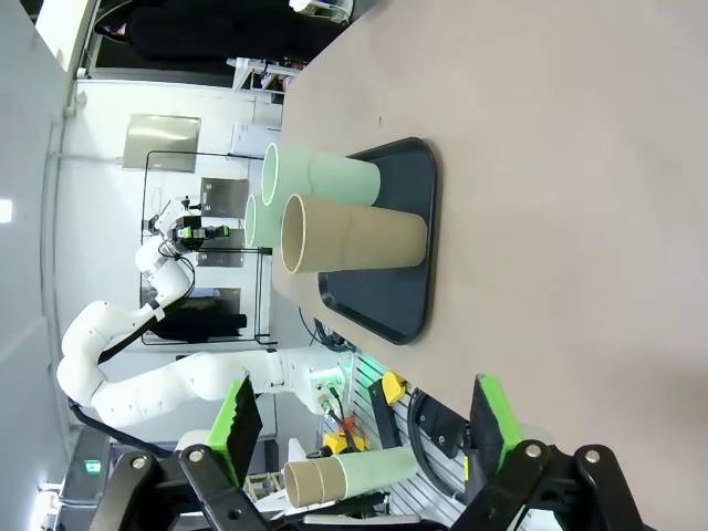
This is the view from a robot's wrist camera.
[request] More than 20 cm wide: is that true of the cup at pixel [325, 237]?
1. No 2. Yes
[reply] 1
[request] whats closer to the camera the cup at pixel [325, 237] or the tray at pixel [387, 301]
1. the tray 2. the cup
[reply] 2
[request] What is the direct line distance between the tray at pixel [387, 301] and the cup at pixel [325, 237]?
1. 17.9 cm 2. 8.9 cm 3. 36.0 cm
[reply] 1
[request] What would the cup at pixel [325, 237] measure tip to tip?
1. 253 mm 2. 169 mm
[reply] 2
